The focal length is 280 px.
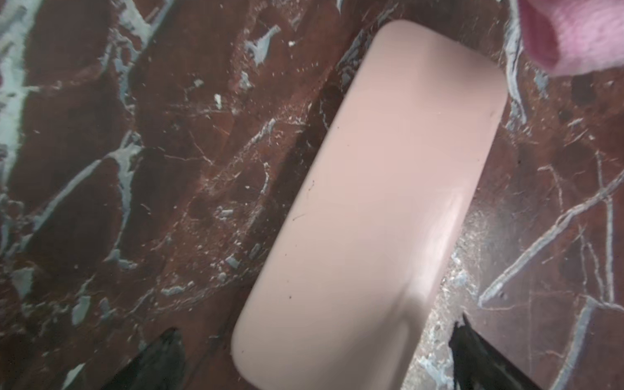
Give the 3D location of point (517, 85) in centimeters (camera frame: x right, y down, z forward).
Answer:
(12.1, -6.0, 15.8)

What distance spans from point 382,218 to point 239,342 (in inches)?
2.86

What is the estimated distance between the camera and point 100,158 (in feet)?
0.488

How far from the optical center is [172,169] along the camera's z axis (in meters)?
0.149

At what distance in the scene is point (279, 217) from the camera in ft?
0.481

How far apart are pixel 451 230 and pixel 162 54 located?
0.174m

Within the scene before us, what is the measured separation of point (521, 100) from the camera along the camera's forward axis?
0.156 metres

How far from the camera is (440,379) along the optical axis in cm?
13.8

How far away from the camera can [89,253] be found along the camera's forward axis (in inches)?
5.64

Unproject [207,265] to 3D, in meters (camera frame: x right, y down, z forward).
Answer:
(-0.053, 0.033, 0.143)

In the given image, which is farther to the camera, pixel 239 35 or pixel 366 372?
pixel 239 35

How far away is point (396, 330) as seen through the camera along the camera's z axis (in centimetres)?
11.1

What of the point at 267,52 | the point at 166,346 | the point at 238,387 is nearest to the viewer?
the point at 166,346

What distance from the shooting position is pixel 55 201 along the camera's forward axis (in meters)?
0.146

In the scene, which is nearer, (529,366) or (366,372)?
(366,372)

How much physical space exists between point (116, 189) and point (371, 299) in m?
0.137

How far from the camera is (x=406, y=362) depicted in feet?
0.362

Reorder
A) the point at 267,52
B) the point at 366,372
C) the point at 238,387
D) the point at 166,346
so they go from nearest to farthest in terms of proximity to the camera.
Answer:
the point at 166,346 → the point at 366,372 → the point at 238,387 → the point at 267,52

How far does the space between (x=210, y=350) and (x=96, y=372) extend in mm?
53

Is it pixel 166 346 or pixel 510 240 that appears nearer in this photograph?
pixel 166 346

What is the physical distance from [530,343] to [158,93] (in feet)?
0.757

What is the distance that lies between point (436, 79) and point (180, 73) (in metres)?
0.136

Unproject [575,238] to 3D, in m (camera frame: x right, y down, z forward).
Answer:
(0.142, 0.022, 0.147)
